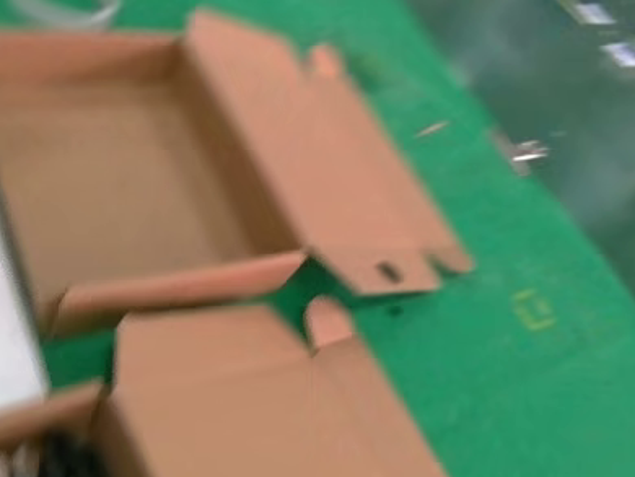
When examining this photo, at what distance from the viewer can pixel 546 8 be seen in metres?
3.41

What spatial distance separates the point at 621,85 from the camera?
320.2 cm

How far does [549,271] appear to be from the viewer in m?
0.67

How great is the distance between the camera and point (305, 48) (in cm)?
72.5

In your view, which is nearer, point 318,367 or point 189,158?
point 318,367

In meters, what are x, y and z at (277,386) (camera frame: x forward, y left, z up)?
(0.421, 0.026, -0.098)

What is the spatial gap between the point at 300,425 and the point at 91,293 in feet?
0.51

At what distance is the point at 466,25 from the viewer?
2.87 meters

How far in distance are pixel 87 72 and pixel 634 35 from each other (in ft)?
12.79

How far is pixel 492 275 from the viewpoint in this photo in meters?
0.62

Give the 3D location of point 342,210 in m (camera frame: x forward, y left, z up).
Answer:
(0.541, -0.021, 0.023)

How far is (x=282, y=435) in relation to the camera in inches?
15.52

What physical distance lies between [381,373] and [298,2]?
492mm

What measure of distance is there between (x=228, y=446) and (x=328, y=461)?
0.07 metres

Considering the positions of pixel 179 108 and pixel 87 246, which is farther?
pixel 179 108

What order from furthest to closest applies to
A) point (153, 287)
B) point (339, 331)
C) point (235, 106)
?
point (235, 106)
point (339, 331)
point (153, 287)

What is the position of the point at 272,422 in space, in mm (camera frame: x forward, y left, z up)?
(395, 28, -114)

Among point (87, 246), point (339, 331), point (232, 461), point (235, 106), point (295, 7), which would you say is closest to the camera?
point (232, 461)

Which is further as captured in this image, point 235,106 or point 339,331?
point 235,106

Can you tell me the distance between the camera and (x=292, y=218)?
480 millimetres

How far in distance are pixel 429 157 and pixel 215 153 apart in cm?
26.2

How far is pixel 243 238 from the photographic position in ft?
1.69

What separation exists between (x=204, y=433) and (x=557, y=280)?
1.451ft
